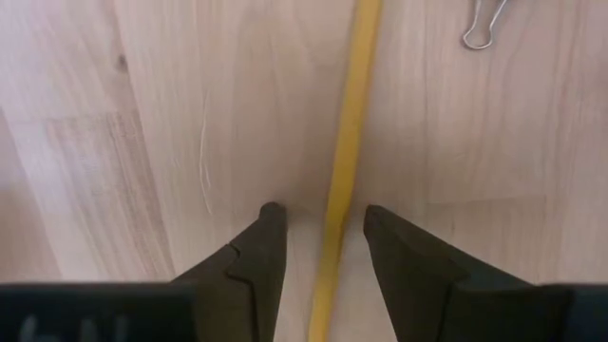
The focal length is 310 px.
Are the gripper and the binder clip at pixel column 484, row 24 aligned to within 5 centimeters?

no

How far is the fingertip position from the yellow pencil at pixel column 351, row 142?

3.0 centimeters

